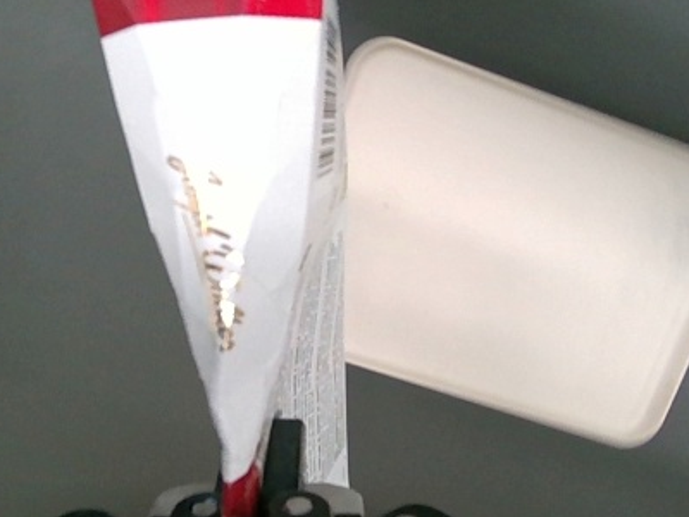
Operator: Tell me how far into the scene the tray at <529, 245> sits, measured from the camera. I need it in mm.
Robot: 583 millimeters or so.
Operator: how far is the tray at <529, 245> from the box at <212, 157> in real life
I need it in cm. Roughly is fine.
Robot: Around 51 centimeters, point to point.
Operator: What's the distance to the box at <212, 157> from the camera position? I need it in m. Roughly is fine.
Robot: Roughly 0.11 meters.
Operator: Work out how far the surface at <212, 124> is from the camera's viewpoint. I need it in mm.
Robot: The surface at <212, 124> sits about 109 millimeters away.
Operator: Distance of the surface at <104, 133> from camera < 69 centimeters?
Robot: Yep
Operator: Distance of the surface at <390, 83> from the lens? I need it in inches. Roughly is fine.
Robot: Roughly 21 inches.
